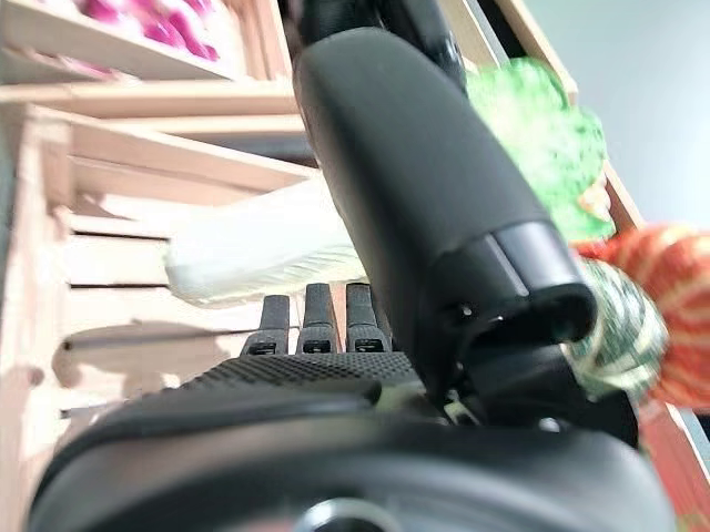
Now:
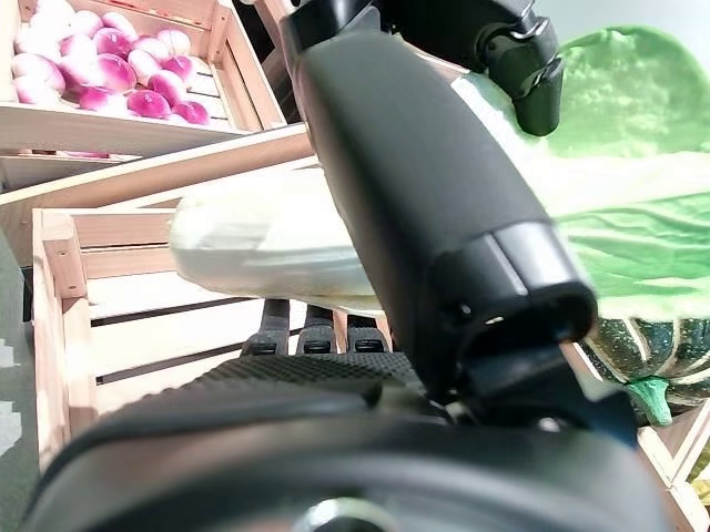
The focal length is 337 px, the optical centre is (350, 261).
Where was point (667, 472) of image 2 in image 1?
hidden
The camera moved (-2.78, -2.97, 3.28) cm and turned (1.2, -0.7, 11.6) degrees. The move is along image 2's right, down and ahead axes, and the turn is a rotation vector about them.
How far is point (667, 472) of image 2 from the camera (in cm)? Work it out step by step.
Same point in image 1: hidden, so can't triangulate
Depth: about 12.2 cm
